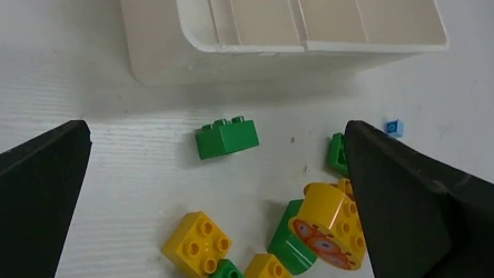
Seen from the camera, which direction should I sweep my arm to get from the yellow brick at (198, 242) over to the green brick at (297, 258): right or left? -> right
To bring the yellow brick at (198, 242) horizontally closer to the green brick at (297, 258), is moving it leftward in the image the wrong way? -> yes
